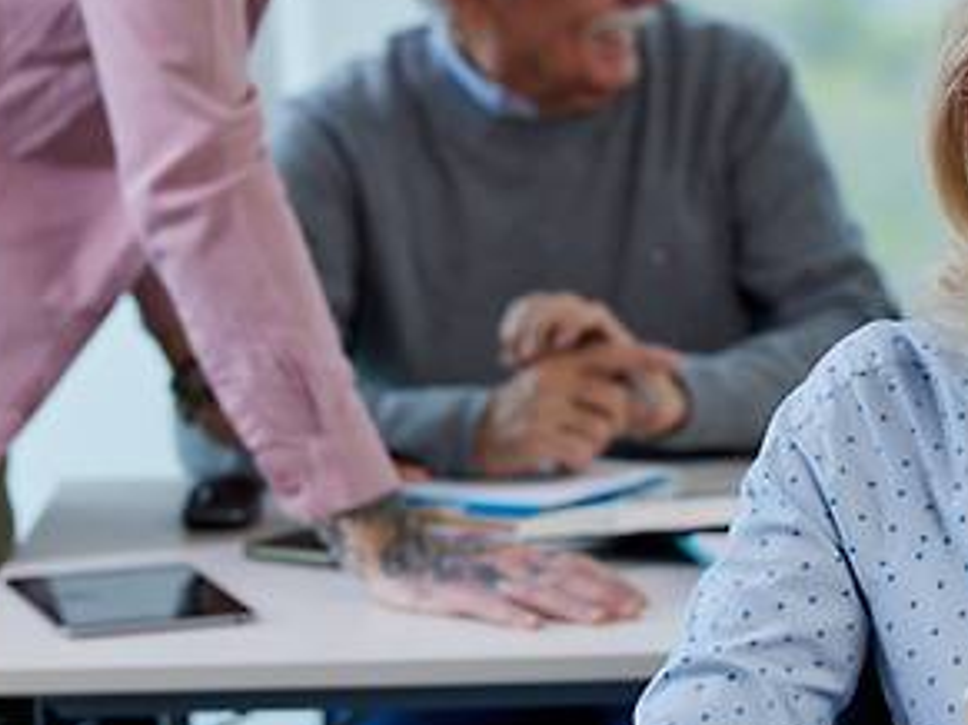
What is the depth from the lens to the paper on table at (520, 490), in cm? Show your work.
Edges: (412, 501), (668, 480)
Actual span parallel to the image plane ≈ 22.8 cm
Span in pixels = √((668 - 412)² + (501 - 480)²) = 257 px
Focal length ≈ 3470 px
Distance = focal length · actual span / span in pixels = 3470 · 22.8 / 257 = 307.8 cm
